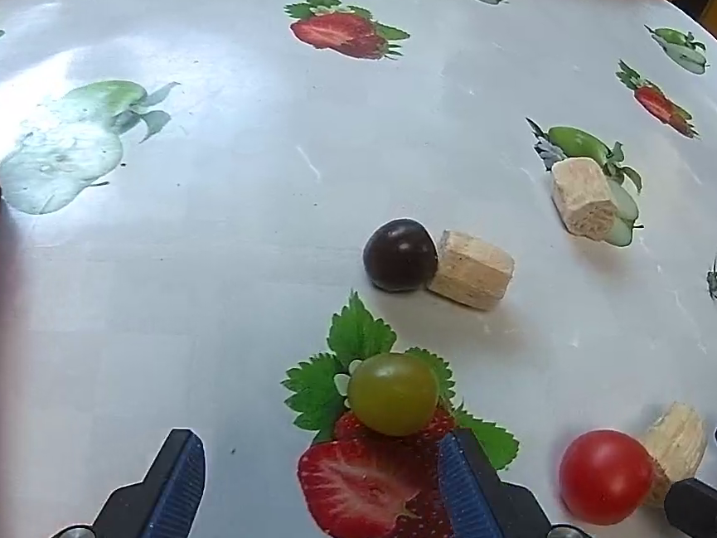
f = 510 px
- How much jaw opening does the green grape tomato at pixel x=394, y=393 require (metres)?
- 0.028 metres
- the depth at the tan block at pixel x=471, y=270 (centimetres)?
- 17.3 centimetres
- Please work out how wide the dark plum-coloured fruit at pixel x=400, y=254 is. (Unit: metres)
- 0.026 metres
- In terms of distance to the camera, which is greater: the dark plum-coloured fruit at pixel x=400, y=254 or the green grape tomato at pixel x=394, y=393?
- the dark plum-coloured fruit
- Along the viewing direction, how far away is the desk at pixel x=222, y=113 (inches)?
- 9.0 inches
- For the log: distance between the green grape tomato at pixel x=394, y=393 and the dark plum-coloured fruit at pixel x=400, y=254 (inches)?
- 2.0 inches
